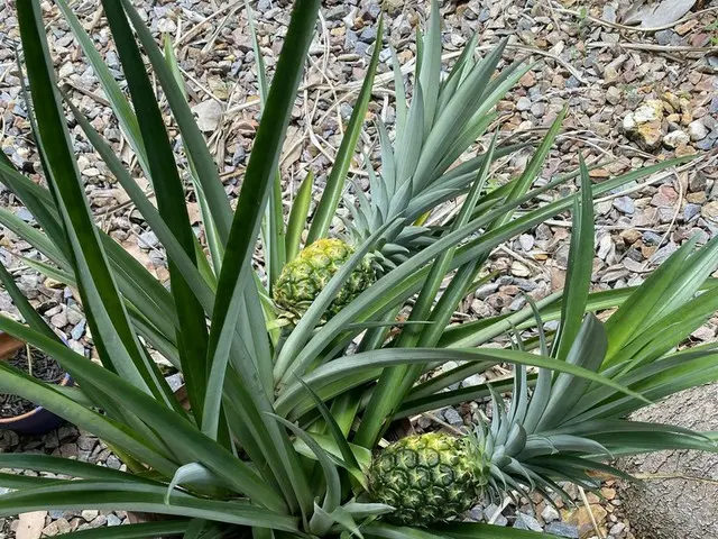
Measure how far the spot at (246, 401) and the unripe green pineapple at (427, 477) are from each other. No need to be exact. Answer: Roughly 0.2 metres
Does the camera see the unripe green pineapple at (427, 477) at a greater distance than the spot at (436, 120)? (yes/no) Answer: No
How much distance separates the camera from the spot at (275, 261)? No need to be exact. Answer: Roughly 1.5 metres
When you look at this photo, can you tell me which of the two, the spot at (425, 134) or the spot at (246, 401), is positioned farther away from the camera that took it? Answer: The spot at (425, 134)
How far are the spot at (275, 261) and the spot at (436, 120) from each other? No need to be exact. Answer: Roughly 0.3 metres
